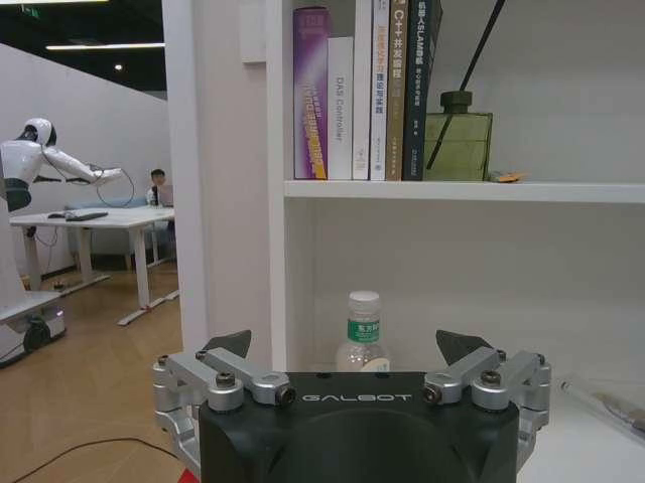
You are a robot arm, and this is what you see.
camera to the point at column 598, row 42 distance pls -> 23.4 inches
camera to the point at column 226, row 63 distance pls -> 26.7 inches
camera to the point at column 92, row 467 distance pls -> 59.0 inches
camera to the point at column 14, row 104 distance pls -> 135.9 inches
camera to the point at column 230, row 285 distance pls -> 29.7 inches
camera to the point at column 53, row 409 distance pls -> 72.7 inches
